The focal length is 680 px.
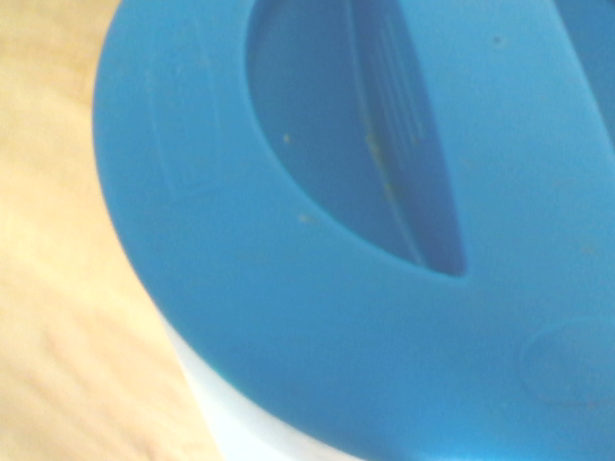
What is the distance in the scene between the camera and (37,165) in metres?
0.415

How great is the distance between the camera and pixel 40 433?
0.396 metres

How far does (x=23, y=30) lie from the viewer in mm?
428

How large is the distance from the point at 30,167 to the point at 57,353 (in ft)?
0.369

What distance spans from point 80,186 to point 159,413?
142mm

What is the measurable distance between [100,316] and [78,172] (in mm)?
87

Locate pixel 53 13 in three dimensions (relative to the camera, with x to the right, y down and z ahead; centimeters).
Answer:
(-15.7, -13.5, 42.9)

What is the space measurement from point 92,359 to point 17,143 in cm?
13.8

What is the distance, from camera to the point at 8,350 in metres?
0.398

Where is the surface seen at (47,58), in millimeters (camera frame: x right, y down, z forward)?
(-161, -107, 427)

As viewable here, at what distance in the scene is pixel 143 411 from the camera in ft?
1.330

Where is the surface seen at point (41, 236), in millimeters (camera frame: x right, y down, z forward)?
(-155, 3, 406)

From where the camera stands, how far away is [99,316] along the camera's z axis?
0.405m

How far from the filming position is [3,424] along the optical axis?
0.396m

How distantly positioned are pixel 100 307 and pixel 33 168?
0.094 m

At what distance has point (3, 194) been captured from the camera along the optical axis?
410mm

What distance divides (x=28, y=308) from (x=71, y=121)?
0.113 metres

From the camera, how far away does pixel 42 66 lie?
427mm
